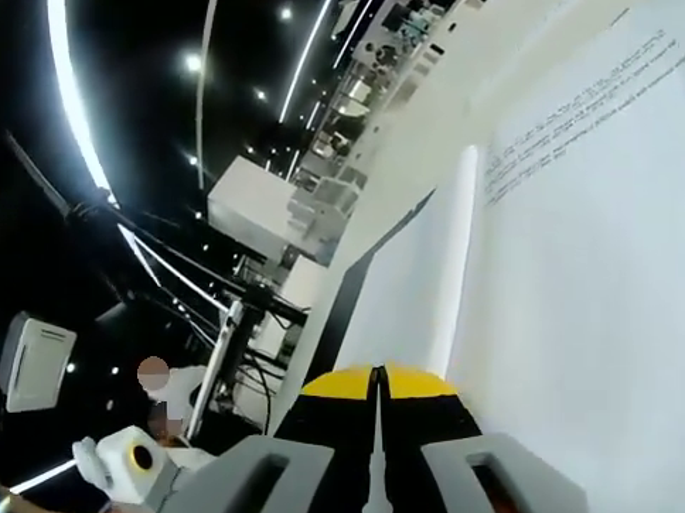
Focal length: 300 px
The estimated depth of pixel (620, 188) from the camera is 6.8 centimeters.
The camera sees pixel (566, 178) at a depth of 9.7 centimeters.
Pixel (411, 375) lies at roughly 10.0 centimeters from the camera.
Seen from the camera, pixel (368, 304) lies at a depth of 29.3 centimeters.
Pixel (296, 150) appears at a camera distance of 505.8 centimeters.
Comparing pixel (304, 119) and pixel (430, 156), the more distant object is pixel (304, 119).
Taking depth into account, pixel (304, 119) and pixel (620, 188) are 550.7 centimeters apart.
